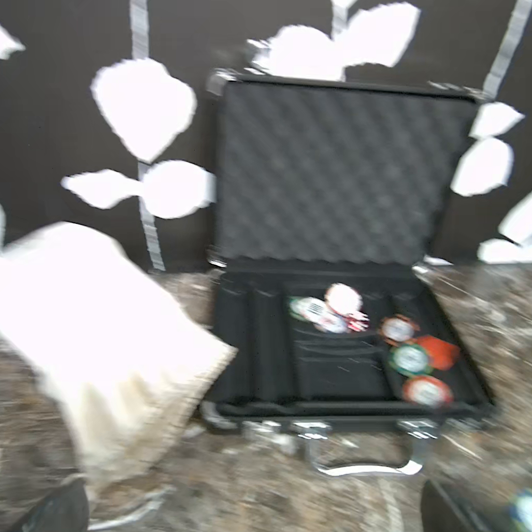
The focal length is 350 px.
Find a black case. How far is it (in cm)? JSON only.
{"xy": [338, 164], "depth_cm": 40.9}
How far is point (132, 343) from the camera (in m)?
0.336
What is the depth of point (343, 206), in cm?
43.7
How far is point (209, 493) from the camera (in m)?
0.303
